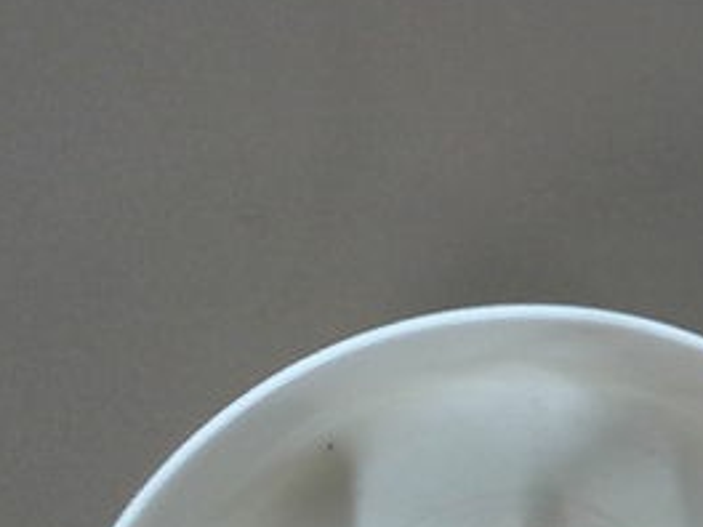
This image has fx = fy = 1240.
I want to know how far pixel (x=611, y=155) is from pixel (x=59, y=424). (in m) Approximately 0.099 m
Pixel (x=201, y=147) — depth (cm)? Approximately 20.4 cm
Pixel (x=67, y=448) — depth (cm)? Approximately 20.6 cm
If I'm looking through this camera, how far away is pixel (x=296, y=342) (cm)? Approximately 20.1 cm
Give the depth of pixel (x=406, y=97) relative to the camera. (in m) Approximately 0.200 m
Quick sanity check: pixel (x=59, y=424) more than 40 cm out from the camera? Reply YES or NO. NO
